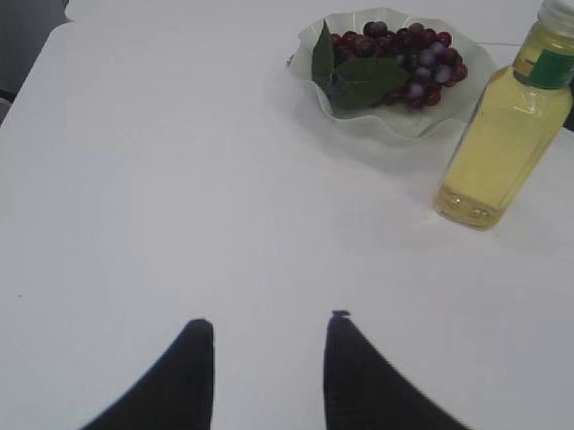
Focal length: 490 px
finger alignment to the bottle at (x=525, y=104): 18.5cm right, 2.5cm up
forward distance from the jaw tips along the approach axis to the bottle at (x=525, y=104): 26.0cm
